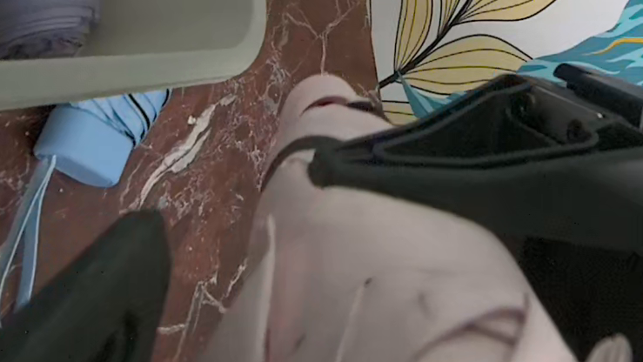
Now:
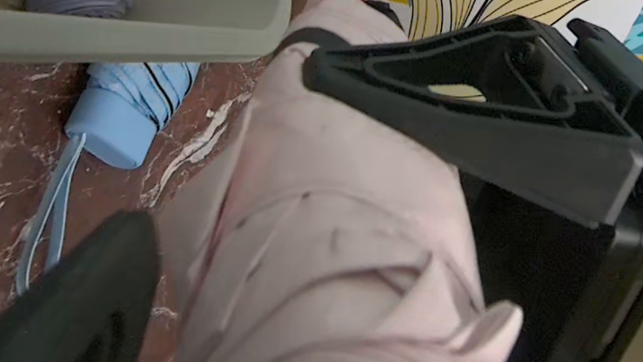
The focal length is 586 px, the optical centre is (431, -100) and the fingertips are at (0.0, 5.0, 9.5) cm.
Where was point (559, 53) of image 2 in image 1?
[561, 94]
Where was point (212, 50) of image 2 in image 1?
[184, 77]
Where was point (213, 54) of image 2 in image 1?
[185, 80]
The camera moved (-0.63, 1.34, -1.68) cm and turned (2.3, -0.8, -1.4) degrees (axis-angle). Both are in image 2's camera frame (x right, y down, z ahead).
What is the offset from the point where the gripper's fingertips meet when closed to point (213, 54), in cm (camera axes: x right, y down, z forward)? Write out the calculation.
Same point in image 1: (185, 80)
Lens distortion: small
Without the rotation = (185, 80) rotated by (-2.3, 0.8, 1.4) degrees = (187, 99)
Disparity in y = 99 - 54 = 45 px
Pixels from centre = 99 - (-100) = 199 px
Depth = (focal length * move down - pixels from centre * move ahead) / disparity = (586 * 1.34 - 199 * (-1.68)) / 45 = (785.24 - (-334.32)) / 45 = 1119.56 / 45 = 24.9 cm
Right of the camera ~ -9.3 cm
Down from the camera ~ 6.1 cm
Offset = (right, down, depth) - fingertips = (-9.3, 6.1, 24.9) - (0.0, 5.0, 9.5) = (-9.3, 1.1, 15.4) cm
Between the fingers? no
